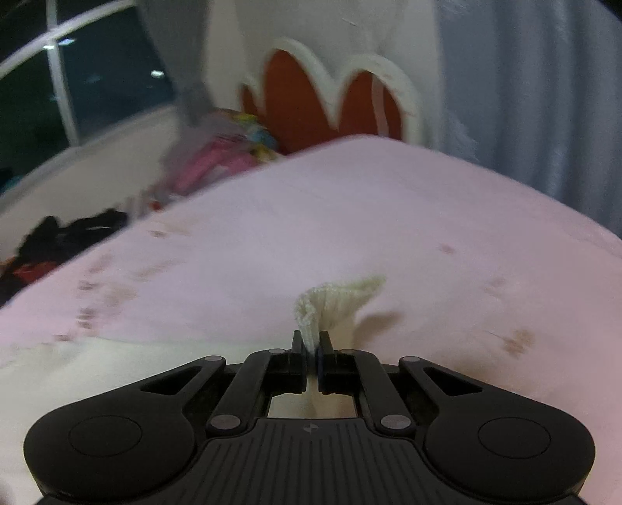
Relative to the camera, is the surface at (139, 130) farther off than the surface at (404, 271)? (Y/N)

Y

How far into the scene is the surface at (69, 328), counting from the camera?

29.3 centimetres

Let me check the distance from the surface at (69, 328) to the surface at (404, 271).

43.5 centimetres

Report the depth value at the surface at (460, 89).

46.1 centimetres

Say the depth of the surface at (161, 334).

26.9 centimetres

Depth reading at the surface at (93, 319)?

30.2 centimetres

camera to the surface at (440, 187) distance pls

39.4 centimetres

